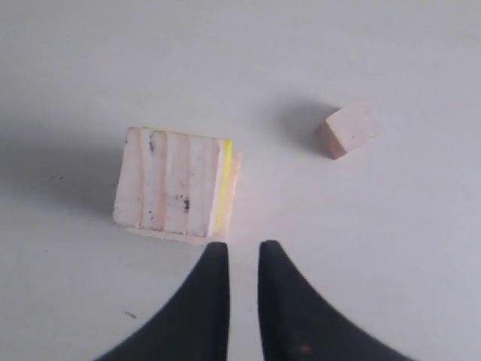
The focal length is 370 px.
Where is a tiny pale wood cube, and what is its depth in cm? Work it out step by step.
Location: (351, 125)
Opposite edges: (324, 144), (370, 114)
Size in pixels = √((370 - 324)² + (144 - 114)²) = 55 px
Real size ≈ 5.3 cm
Distance from the camera = focal length · real size / size in pixels = 370 · 5.3 / 55 = 35.7 cm
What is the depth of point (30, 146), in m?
0.38
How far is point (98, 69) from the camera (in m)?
0.39
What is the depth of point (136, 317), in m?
0.36
